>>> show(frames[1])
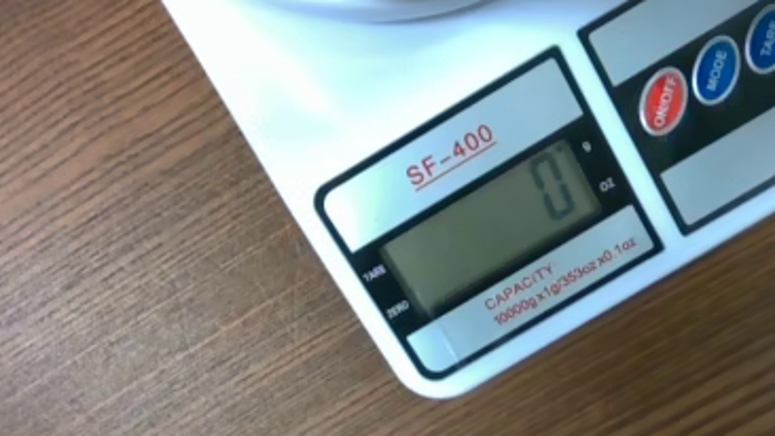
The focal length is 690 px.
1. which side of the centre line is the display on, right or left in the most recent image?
Right
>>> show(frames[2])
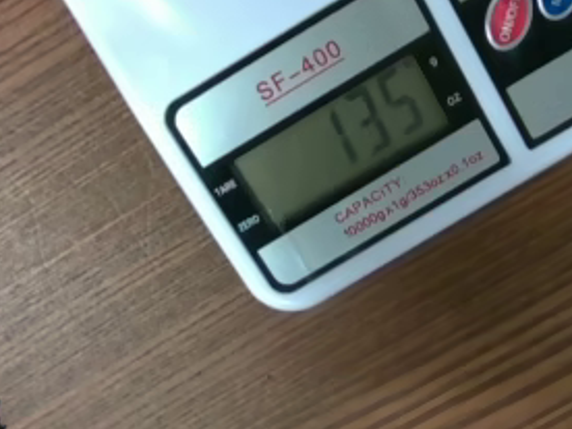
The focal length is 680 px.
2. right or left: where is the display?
Right
